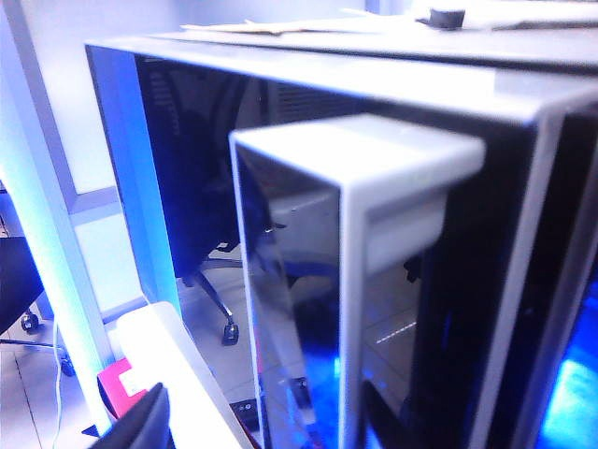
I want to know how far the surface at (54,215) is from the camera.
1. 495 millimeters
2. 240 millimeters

1

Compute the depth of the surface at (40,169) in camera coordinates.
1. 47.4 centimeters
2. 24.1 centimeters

1

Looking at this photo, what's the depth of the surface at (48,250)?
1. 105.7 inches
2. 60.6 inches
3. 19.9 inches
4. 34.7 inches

3

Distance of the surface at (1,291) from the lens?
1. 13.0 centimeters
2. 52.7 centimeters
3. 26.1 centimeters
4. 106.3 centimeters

4

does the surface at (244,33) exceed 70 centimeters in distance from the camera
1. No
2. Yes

1

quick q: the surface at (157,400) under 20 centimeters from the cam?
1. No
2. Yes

2

